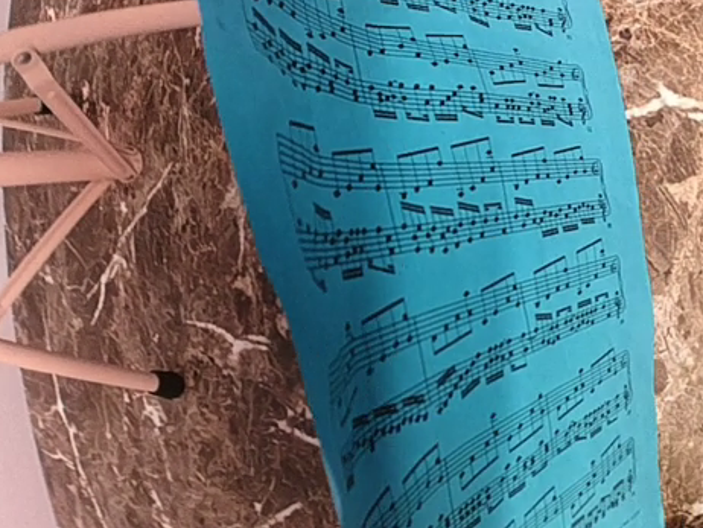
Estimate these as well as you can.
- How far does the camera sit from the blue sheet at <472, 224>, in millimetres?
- ~147 mm
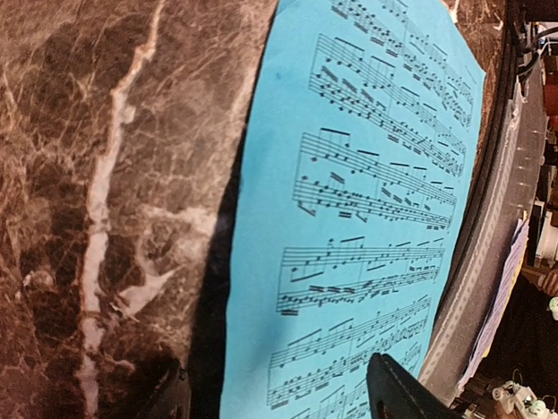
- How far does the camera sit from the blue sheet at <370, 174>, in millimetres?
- ~132 mm
